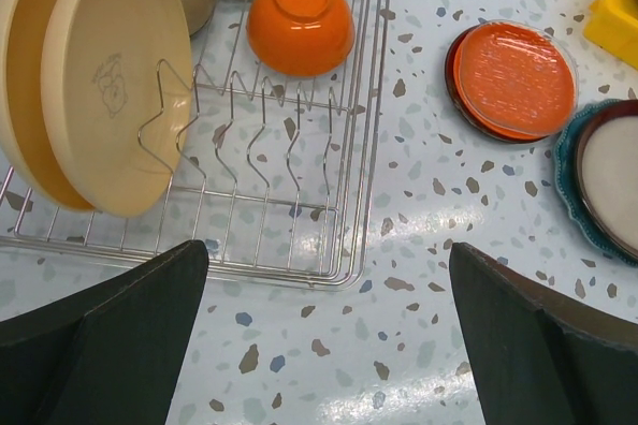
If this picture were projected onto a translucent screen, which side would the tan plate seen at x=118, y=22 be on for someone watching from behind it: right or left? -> right
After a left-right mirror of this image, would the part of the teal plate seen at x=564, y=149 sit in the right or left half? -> left
